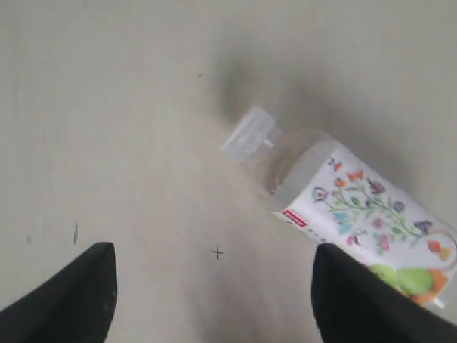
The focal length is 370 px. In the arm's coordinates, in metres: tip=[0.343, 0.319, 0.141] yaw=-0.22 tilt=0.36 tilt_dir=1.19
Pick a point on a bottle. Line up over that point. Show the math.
Bottle: at (351, 201)
Going straight down, the gripper lands at: (198, 210)
Error right in the picture ≈ 0.091 m
Error up in the picture ≈ 0.014 m
Picture right, in the arm's axes = (cos(yaw), sin(yaw)) = (cos(-0.22), sin(-0.22)) = (0.976, -0.218)
Picture up, in the arm's axes = (-sin(yaw), cos(yaw)) = (0.218, 0.976)
Move = error right × picture right + error up × picture up = 0.091 × (0.976, -0.218) + 0.014 × (0.218, 0.976) = (0.092, -0.006) m
Target = tip + move = (0.343, 0.319) + (0.092, -0.006) = (0.435, 0.313) m
Length of the move = √(0.092² + (-0.006)²) = 0.092 m
Already lined up (within 0.02 m)? 0.092 ≥ 0.02, so no
